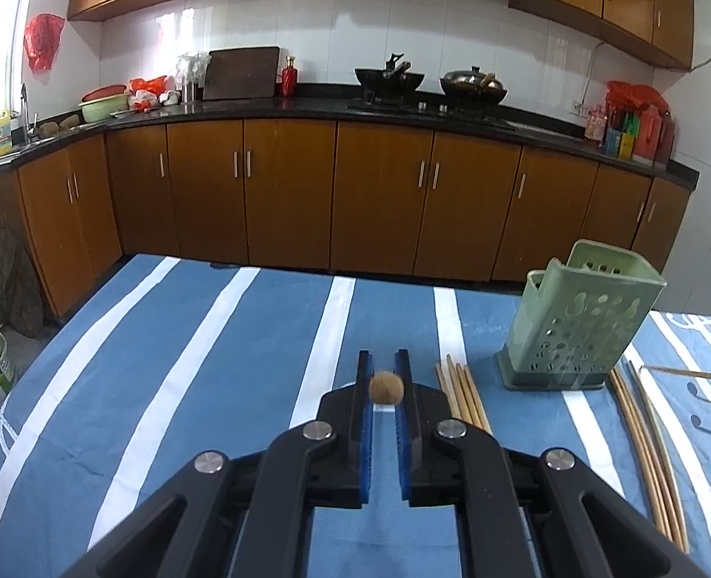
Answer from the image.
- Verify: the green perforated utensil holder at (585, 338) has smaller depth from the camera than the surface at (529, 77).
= Yes
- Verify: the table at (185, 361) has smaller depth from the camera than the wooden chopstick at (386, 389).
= No
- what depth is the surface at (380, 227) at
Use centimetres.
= 146.9
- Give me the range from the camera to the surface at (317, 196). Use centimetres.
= 140.7
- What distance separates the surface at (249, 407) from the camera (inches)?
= 11.2
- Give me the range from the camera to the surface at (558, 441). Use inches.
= 10.2
